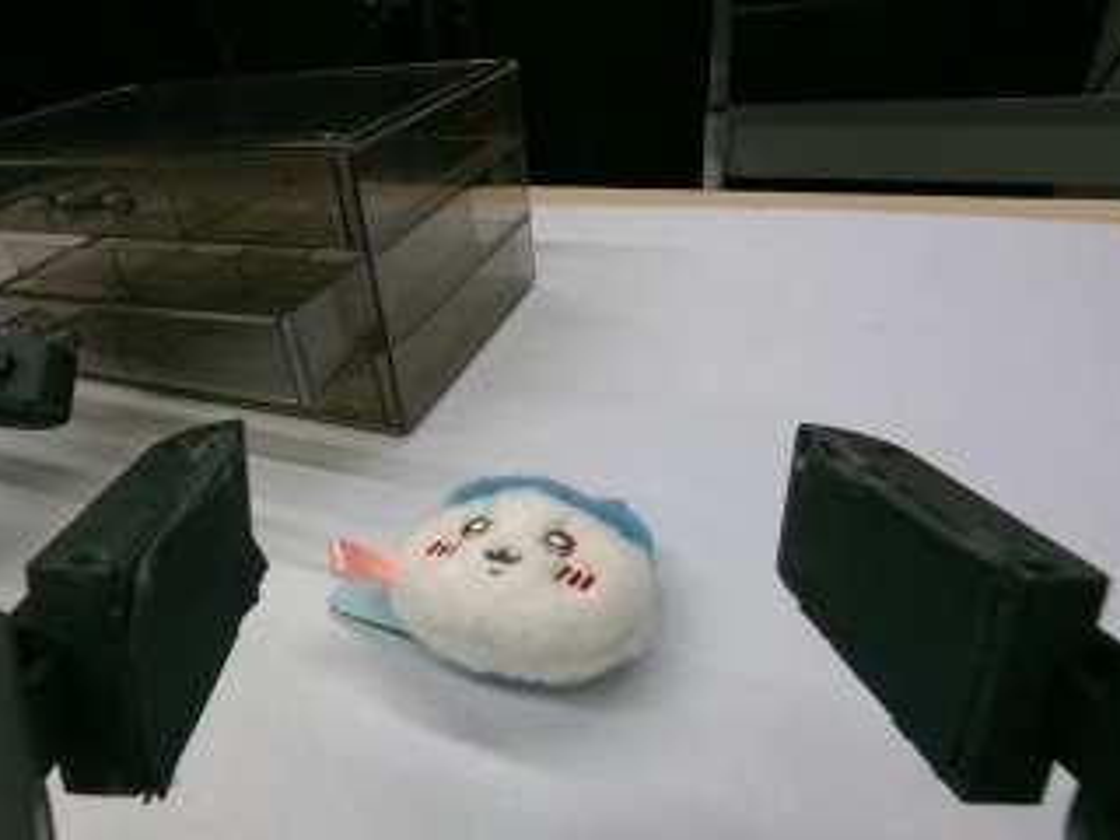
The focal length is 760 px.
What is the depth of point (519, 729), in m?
0.172
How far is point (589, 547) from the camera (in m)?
0.175
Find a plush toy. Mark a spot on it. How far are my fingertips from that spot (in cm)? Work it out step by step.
Where the fingertips would meet: pixel (510, 477), depth: about 11.2 cm
Plush toy: pixel (523, 579), depth: about 16.8 cm
Ahead = object depth - fingertip depth = 16.8 - 11.2 = 5.6 cm
Right of the fingertips: about 0.7 cm
Down from the fingertips: about 2.7 cm
Straight-line distance = sqrt(ahead^2 + right^2 + down^2) = sqrt(5.6^2 + 0.7^2 + 2.7^2) = 6.3 cm
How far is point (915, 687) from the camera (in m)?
0.075
